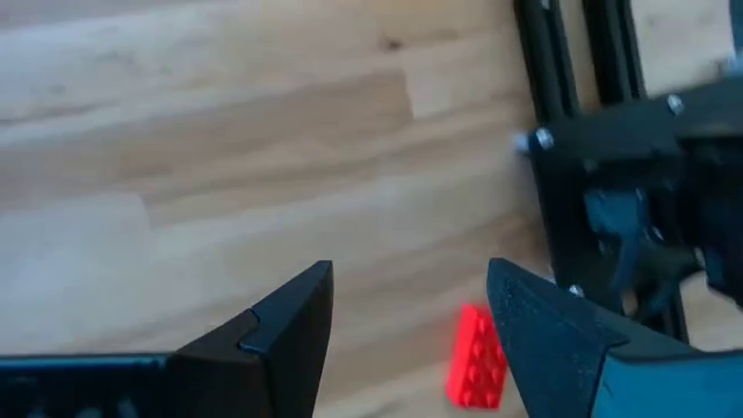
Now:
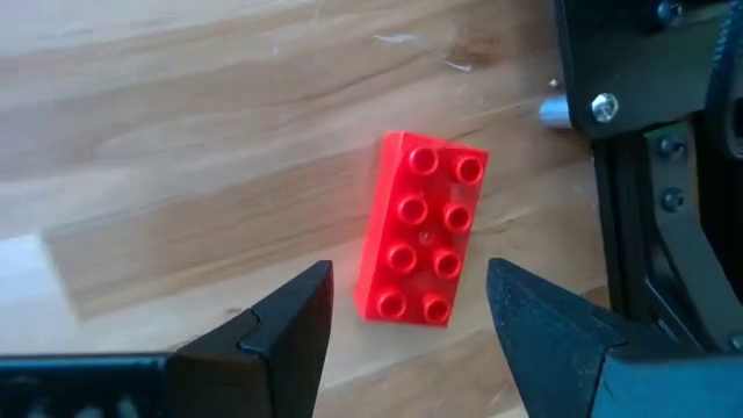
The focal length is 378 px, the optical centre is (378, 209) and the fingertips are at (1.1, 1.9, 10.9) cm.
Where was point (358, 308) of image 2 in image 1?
[448, 400]
